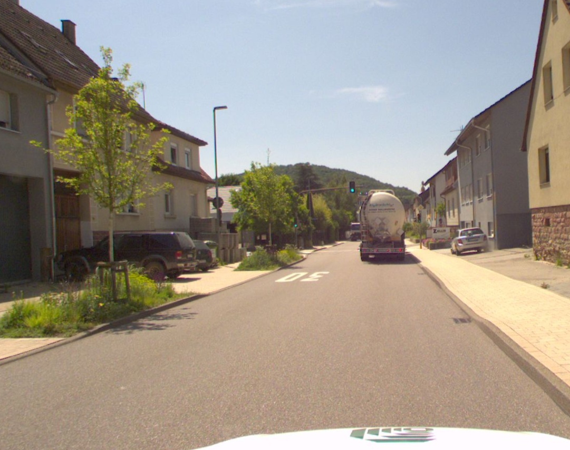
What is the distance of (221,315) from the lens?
10868 millimetres

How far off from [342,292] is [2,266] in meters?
11.5

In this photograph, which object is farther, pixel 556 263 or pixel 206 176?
pixel 206 176

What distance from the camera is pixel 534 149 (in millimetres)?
18399

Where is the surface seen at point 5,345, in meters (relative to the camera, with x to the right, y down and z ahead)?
(-4.00, 1.79, 8.55)

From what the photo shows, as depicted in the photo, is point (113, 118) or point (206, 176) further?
point (206, 176)

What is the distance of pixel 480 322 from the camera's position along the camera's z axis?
790 cm

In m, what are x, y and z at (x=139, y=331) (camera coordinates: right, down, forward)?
(-2.38, 1.82, 9.48)

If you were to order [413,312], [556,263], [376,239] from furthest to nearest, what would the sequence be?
[376,239] > [556,263] > [413,312]

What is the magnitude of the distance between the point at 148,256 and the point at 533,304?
13663 millimetres

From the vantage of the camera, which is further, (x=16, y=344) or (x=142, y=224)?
(x=142, y=224)

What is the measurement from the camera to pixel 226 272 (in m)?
23.4

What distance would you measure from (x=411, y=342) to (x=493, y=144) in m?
22.3

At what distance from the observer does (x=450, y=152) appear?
38.7m

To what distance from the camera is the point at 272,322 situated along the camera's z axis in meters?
9.50

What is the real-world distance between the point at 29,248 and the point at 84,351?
43.7 feet

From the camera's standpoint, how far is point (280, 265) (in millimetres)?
24779

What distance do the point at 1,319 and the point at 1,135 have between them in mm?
8726

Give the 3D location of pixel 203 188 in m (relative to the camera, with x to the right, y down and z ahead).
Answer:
(-4.94, -2.34, 35.62)

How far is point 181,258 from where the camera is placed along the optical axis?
19493 millimetres

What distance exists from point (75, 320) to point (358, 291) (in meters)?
7.08

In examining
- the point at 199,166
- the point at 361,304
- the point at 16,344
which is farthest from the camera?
the point at 199,166

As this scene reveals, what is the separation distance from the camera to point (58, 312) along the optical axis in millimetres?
10157
